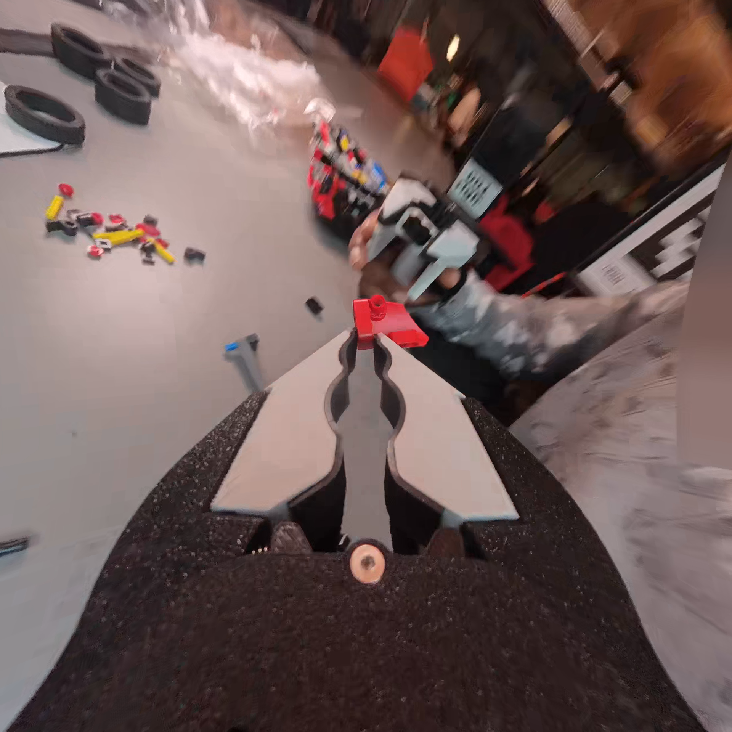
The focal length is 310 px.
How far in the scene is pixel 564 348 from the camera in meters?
0.399

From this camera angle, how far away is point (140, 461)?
0.161 metres

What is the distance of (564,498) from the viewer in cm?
6.6

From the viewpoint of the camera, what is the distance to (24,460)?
137 millimetres

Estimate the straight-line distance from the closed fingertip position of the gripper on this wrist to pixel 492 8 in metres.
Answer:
6.064

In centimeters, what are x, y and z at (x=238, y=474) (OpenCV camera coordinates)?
(-2.9, 2.5, 7.1)

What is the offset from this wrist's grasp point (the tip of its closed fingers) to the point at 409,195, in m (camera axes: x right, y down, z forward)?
(0.029, -0.100, 0.054)

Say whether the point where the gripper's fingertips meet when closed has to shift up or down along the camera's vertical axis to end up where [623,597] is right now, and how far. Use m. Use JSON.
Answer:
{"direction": "down", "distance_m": 0.053}

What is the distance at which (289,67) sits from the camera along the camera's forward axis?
0.493 metres

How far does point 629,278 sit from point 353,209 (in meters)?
0.565

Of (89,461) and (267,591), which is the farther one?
(89,461)

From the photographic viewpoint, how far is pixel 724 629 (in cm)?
16.9

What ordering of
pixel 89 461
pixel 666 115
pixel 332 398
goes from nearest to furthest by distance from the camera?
pixel 332 398 → pixel 89 461 → pixel 666 115

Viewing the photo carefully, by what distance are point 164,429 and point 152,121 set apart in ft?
1.162

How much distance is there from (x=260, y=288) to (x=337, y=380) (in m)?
0.220

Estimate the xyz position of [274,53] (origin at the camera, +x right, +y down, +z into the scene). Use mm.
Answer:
(-151, -514, 506)

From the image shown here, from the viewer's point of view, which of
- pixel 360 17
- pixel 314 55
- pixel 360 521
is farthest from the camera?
pixel 360 17

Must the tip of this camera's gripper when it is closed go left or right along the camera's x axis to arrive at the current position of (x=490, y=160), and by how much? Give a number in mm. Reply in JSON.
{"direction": "right", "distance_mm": 106}

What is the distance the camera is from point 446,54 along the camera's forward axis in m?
3.923

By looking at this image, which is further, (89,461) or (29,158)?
(29,158)

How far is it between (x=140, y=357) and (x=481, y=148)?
0.306 m

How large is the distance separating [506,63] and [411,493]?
6.055m

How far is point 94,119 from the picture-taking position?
0.280 m

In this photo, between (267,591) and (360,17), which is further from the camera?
(360,17)

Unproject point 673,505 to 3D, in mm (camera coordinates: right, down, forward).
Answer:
(212, 96, 212)

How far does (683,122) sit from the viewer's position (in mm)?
3798

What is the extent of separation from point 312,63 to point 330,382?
110.5 centimetres
